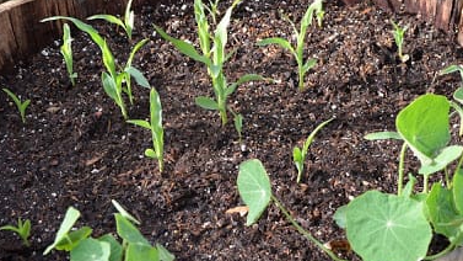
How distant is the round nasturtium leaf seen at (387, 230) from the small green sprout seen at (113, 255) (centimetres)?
Close to 22.5 centimetres.

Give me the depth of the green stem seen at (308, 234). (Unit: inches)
I'd say 33.9 inches.

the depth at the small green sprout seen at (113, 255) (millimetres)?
Roughly 811 millimetres from the viewpoint.

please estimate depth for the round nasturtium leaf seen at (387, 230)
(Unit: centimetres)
Maybe 81.8 centimetres.

